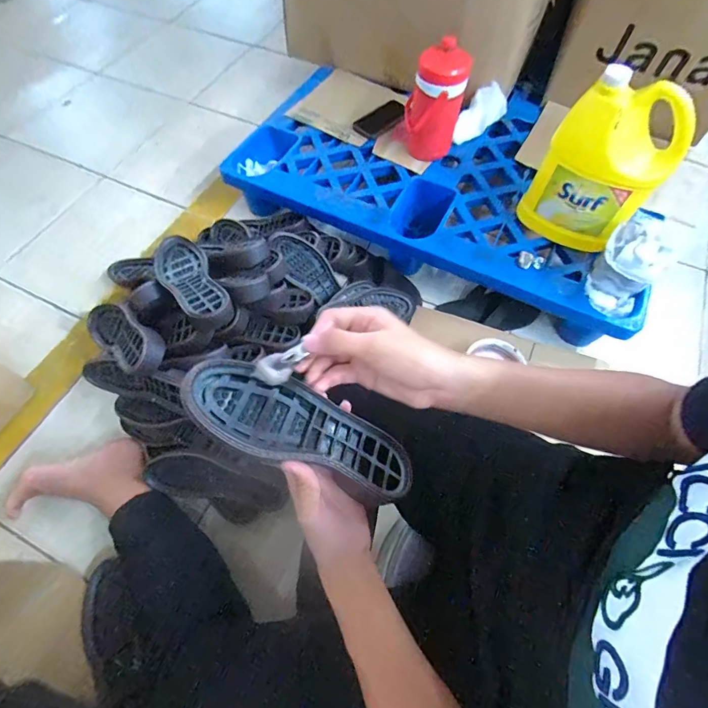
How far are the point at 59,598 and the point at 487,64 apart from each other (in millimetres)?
1640

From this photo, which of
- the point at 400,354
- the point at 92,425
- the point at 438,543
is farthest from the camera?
the point at 92,425

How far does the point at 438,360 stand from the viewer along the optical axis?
33.8cm

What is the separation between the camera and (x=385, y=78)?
4.012 feet

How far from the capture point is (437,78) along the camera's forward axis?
816mm

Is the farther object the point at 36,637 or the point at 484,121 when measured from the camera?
the point at 484,121

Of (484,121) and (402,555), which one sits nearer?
(402,555)

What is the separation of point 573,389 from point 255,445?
0.293 m

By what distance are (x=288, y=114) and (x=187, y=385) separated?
98.7 centimetres

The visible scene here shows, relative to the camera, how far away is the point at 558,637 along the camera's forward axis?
1.361 feet

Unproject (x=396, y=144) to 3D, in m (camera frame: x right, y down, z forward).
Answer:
(0.113, -0.565, 1.072)

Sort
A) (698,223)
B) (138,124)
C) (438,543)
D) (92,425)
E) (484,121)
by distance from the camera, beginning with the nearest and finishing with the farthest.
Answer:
(438,543) < (92,425) < (698,223) < (484,121) < (138,124)

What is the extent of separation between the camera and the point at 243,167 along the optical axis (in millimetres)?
1013

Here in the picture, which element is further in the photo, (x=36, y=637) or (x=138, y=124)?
(x=138, y=124)

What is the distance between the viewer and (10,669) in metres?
0.619

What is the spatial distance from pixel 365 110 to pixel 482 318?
0.715 meters

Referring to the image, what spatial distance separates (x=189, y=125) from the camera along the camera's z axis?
125.9 centimetres

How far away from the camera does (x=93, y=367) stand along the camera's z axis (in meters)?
0.719

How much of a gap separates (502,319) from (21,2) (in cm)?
243.7

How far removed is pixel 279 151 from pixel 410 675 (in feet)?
3.549

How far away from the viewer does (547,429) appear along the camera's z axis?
37.4cm

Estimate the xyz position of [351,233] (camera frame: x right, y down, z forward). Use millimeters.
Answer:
(-6, -282, 932)

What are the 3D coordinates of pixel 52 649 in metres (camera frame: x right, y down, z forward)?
(-0.499, 0.489, 0.664)
